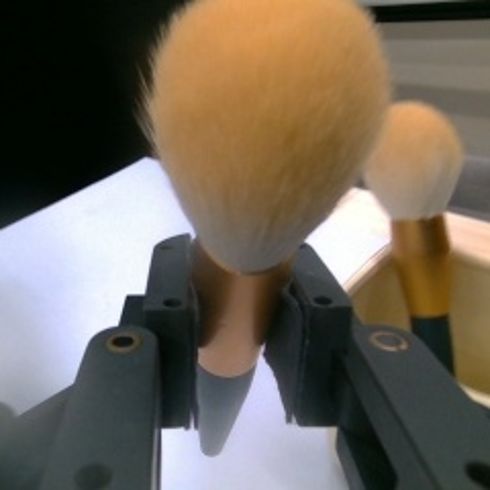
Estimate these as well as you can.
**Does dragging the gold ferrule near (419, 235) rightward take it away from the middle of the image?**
Yes

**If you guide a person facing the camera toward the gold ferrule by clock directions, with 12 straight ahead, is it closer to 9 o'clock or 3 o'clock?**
9 o'clock

